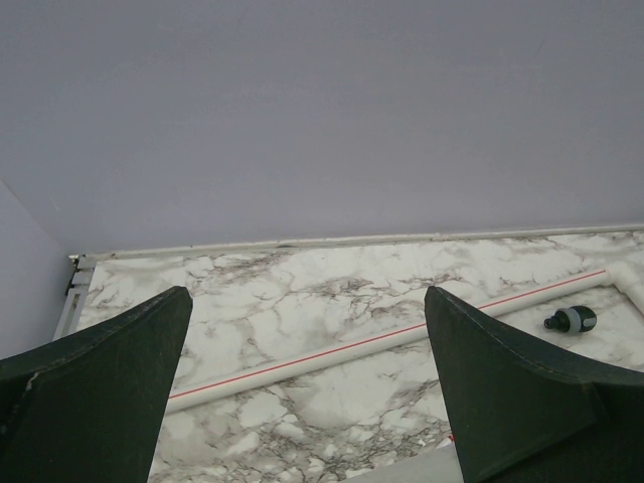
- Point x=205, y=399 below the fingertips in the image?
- Yes.
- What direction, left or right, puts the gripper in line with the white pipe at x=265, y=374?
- From the hand's current position, the white pipe at x=265, y=374 is to the left.
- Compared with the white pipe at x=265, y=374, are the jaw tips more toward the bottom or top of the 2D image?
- The jaw tips are closer to the top edge than the white pipe at x=265, y=374.
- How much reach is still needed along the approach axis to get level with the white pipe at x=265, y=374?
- The fingertips would come level with the white pipe at x=265, y=374 after a forward move of 11.9 centimetres.
